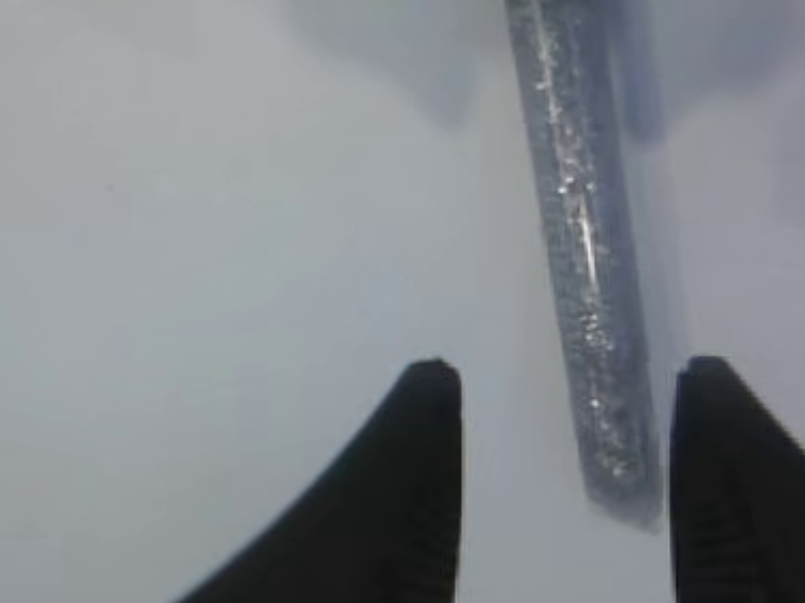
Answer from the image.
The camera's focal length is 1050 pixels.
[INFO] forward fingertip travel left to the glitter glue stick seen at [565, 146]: 5 centimeters
